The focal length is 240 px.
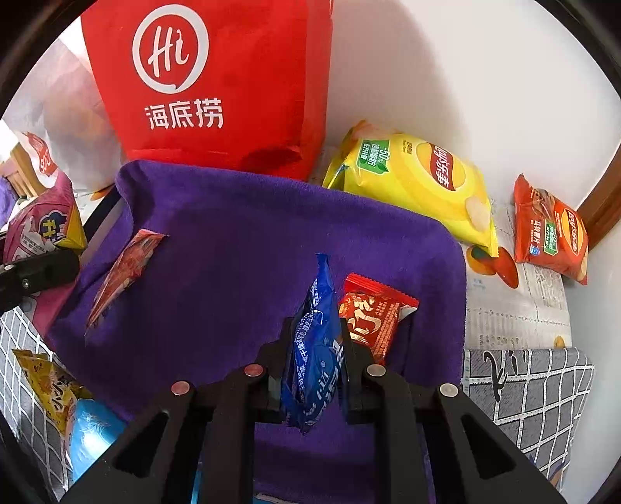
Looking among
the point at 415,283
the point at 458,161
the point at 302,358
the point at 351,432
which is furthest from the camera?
the point at 458,161

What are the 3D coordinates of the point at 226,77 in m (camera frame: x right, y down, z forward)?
(-0.062, -0.130, 0.120)

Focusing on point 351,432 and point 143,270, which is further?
point 143,270

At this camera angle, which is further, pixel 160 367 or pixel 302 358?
pixel 160 367

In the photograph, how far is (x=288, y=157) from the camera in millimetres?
177

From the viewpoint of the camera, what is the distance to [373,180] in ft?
0.616

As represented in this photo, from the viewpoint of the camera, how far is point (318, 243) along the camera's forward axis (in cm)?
19.1

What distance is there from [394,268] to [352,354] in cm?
11.4

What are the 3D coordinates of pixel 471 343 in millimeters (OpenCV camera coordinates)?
(128, 65, 158)

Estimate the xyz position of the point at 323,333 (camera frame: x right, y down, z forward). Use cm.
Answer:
(0.3, 2.3, 7.8)

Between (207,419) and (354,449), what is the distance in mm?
103

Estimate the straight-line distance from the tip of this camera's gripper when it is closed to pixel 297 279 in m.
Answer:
0.056

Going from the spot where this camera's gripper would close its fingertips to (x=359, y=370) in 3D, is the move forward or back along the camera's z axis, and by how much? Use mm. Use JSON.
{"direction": "back", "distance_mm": 54}

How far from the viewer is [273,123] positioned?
0.151 metres

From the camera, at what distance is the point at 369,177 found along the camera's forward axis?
7.40 inches

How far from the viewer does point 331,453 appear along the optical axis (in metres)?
0.115

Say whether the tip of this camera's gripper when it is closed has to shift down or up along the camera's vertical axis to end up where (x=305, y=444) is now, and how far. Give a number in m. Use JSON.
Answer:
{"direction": "down", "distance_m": 0.076}

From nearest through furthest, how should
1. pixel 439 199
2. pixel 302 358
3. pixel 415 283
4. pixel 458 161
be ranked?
pixel 302 358 < pixel 415 283 < pixel 439 199 < pixel 458 161

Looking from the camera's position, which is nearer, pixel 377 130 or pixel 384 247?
pixel 384 247

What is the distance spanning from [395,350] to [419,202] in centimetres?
12.3

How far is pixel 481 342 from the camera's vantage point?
0.520ft

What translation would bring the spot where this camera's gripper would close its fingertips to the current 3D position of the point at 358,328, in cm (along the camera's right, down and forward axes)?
(2.5, 0.2, 1.2)

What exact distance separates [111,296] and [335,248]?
0.598 feet

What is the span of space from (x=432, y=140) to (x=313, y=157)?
157mm

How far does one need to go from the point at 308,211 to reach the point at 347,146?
77 mm

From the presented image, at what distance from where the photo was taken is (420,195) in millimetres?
188

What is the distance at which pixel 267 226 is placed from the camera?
197 mm
